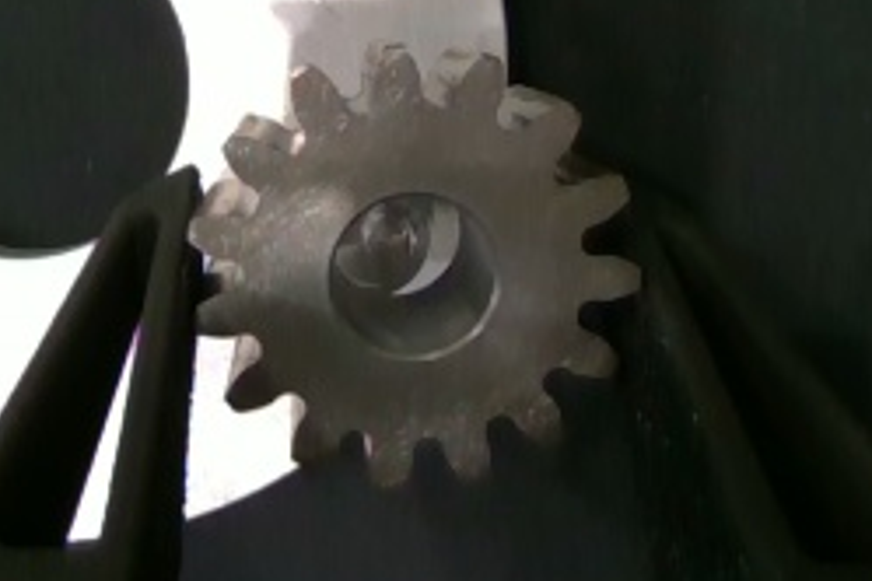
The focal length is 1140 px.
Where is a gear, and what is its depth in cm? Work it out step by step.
Location: (351, 299)
Endpoints: (399, 49), (431, 440)
Size in the image = sqrt((431 - 399)^2 + (440 - 49)^2) = 392 px
Physical size ≈ 3.7 cm
Depth = focal length * physical size / size in the image = 1140 * 3.7 / 392 = 10.8 cm
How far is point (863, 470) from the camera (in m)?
0.09
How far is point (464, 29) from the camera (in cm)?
15.1
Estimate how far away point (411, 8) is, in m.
0.15
